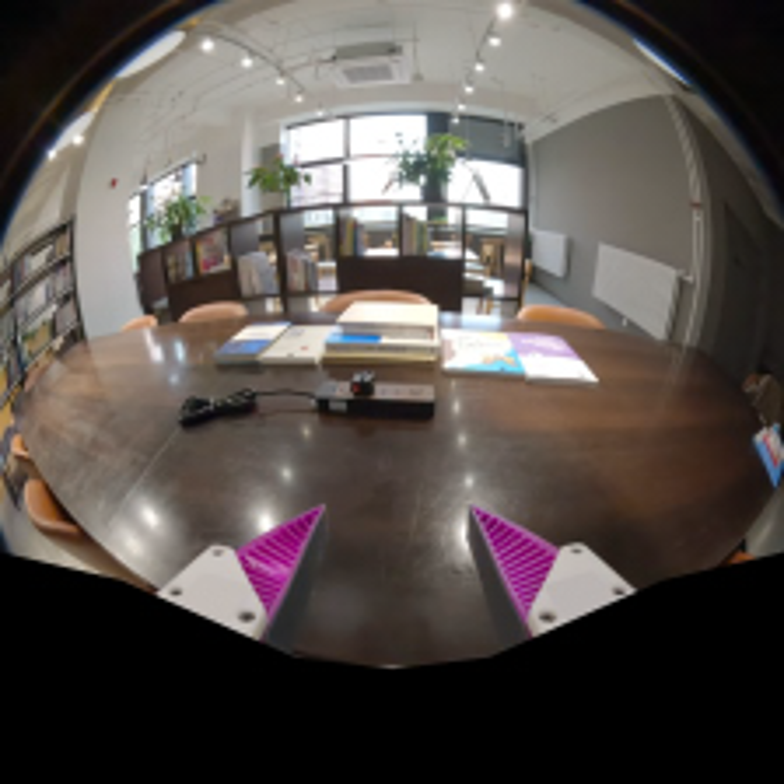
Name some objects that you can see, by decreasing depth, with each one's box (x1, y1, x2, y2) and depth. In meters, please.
1. white radiator: [532, 231, 567, 276]; 4.411 m
2. green potted plant: [245, 154, 312, 203]; 1.678 m
3. green potted plant: [144, 196, 210, 242]; 1.674 m
4. green potted plant: [385, 133, 469, 200]; 1.450 m
5. orange chair: [178, 301, 248, 322]; 1.213 m
6. orange chair: [318, 290, 430, 315]; 1.123 m
7. orange chair: [518, 304, 606, 329]; 1.078 m
8. blue white booklet: [214, 322, 290, 364]; 0.779 m
9. stacked book: [322, 301, 441, 364]; 0.732 m
10. purple white booklet: [508, 332, 598, 385]; 0.715 m
11. black power strip: [315, 382, 434, 420]; 0.550 m
12. coiled black cable: [178, 388, 315, 427]; 0.523 m

